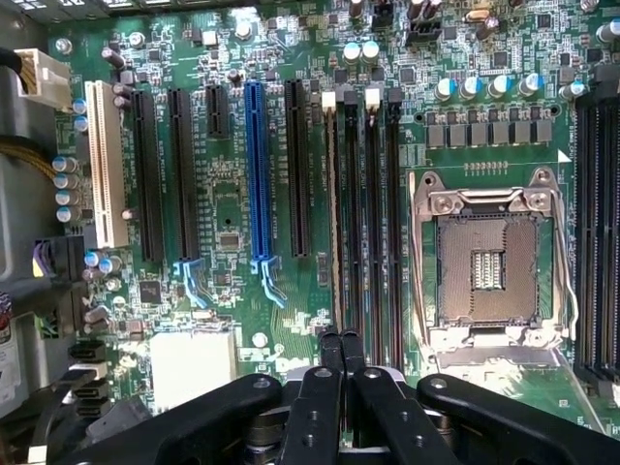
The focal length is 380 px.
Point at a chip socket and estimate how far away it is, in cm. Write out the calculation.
Location: (487, 288)
Endpoints: (487, 215), (488, 325)
Span in pixels = sqrt((488 - 487)^2 + (325 - 215)^2) = 110 px
True span ≈ 5.7 cm
Distance from the camera = focal length * true span / span in pixels = 380 * 5.7 / 110 = 19.7 cm
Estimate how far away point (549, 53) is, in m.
0.186
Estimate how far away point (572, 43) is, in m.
0.185
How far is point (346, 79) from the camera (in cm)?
19.5
